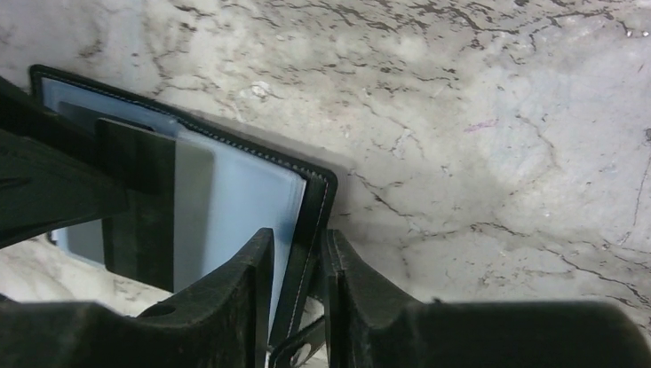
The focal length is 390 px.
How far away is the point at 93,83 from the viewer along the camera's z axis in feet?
0.571

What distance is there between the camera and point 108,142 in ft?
0.551

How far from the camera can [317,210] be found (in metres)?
0.156

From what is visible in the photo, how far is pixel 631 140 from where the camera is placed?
12.1 centimetres

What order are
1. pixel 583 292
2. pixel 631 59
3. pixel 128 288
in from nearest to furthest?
pixel 631 59, pixel 583 292, pixel 128 288

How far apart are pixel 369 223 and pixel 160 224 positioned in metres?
0.099

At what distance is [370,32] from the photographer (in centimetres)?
13.2

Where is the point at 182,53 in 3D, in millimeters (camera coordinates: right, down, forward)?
(-59, -54, 157)

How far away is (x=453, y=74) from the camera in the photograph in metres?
0.129

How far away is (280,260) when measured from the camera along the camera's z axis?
16.7cm

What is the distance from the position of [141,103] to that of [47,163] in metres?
0.048

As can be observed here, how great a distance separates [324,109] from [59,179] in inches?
4.04

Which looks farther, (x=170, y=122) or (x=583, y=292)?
(x=170, y=122)

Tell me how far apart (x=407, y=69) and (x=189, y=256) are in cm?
13.1

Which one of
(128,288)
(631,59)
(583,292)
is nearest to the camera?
(631,59)

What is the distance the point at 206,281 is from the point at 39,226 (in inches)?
3.82

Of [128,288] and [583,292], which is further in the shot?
[128,288]

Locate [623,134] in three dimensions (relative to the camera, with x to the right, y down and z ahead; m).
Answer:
(0.092, -0.015, 0.121)

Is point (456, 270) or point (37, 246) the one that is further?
point (37, 246)

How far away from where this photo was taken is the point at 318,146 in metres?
0.154

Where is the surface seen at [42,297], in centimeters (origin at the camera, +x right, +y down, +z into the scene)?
(-19.7, 7.9, 25.9)

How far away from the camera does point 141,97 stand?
170 mm

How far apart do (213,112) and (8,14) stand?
115 millimetres
